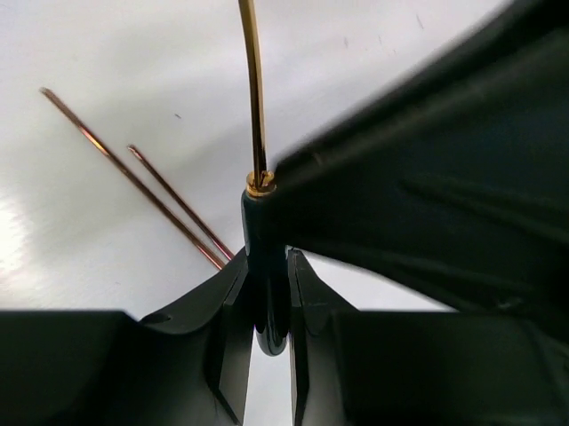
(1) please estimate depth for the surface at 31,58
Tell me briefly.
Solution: Relative to the camera, the surface at 31,58 sits at a depth of 18.4 centimeters.
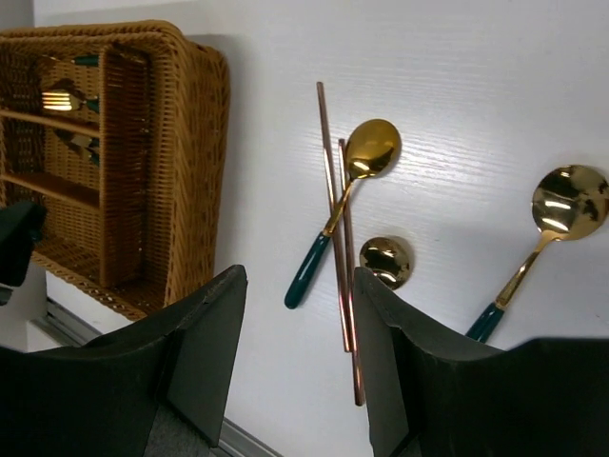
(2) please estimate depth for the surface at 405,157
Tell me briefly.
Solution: Relative to the camera, the surface at 405,157 sits at a depth of 27.7 centimeters.
